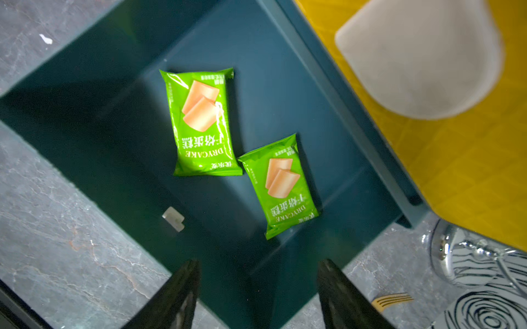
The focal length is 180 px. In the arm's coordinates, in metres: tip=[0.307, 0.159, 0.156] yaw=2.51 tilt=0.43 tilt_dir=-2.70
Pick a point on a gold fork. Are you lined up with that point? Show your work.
Gold fork: pixel (381, 303)
Going straight down, the gripper lands at: (236, 198)
Offset right in the picture ≈ 0.239 m
Offset up in the picture ≈ -0.182 m
Picture right, in the arm's axes = (cos(yaw), sin(yaw)) = (cos(2.51), sin(2.51)) = (-0.807, 0.590)
Picture up, in the arm's axes = (-sin(yaw), cos(yaw)) = (-0.590, -0.807)
Move = offset right × picture right + offset up × picture up = 0.239 × (-0.807, 0.590) + (-0.182) × (-0.590, -0.807) = (-0.085, 0.288) m
Goal = tip + move = (0.307, 0.159) + (-0.085, 0.288) = (0.222, 0.447) m
Distance to move = √((-0.085)² + 0.288²) = 0.300 m
Lined up (within 0.02 m)? 0.300 ≥ 0.02, so no
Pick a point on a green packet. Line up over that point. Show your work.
Green packet: pixel (196, 93)
Going straight down, the gripper lands at: (236, 198)
Offset right in the picture ≈ -0.041 m
Offset up in the picture ≈ 0.106 m
Picture right, in the arm's axes = (cos(yaw), sin(yaw)) = (cos(2.51), sin(2.51)) = (-0.807, 0.590)
Picture up, in the arm's axes = (-sin(yaw), cos(yaw)) = (-0.590, -0.807)
Move = offset right × picture right + offset up × picture up = -0.041 × (-0.807, 0.590) + 0.106 × (-0.590, -0.807) = (-0.029, -0.110) m
Goal = tip + move = (0.307, 0.159) + (-0.029, -0.110) = (0.278, 0.049) m
Distance to move = √((-0.029)² + (-0.110)²) = 0.114 m
Lined up already (within 0.02 m)? 0.114 ≥ 0.02, so no
